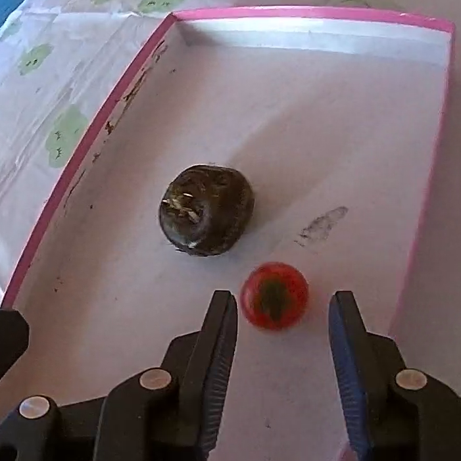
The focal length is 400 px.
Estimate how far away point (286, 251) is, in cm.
18.0
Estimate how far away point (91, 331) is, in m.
0.189
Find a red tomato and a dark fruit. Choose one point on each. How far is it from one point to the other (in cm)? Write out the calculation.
Red tomato: pixel (274, 294), depth ~ 15.0 cm
Dark fruit: pixel (208, 206), depth ~ 17.1 cm
Gap in the image plane ~ 4.4 cm
Depth gap = 17.1 - 15.0 = 2.1 cm
Distance = sqrt(gap in the image plane**2 + depth gap**2) = sqrt(4.4**2 + 2.1**2) = 4.9 cm
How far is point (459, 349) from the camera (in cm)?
14.4
